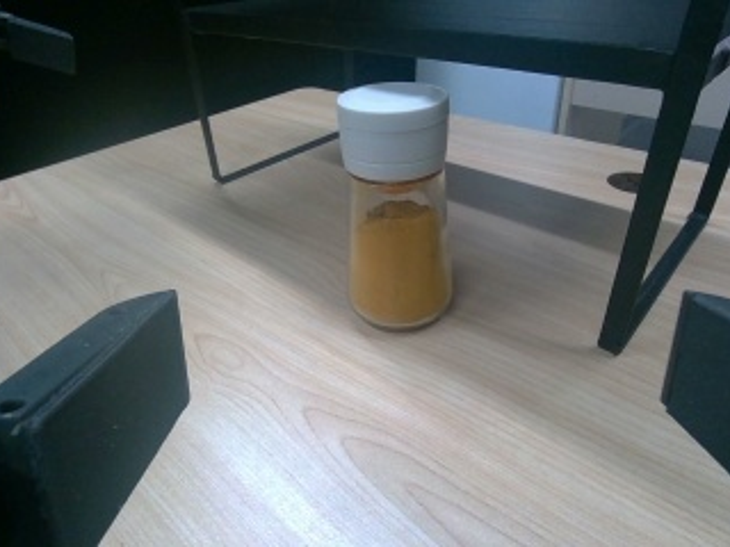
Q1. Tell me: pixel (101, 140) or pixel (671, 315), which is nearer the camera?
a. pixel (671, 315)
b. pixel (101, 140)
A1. a

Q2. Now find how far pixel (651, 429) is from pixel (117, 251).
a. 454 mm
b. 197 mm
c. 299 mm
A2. a

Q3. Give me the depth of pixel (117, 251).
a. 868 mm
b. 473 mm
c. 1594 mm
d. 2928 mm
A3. b

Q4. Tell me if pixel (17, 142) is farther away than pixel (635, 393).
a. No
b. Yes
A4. b

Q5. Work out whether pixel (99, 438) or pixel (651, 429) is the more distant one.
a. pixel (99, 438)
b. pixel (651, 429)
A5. b

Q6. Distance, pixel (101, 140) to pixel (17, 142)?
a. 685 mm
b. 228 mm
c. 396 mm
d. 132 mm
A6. d

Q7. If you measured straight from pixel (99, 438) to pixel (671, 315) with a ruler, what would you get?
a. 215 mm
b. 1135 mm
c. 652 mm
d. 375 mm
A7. d

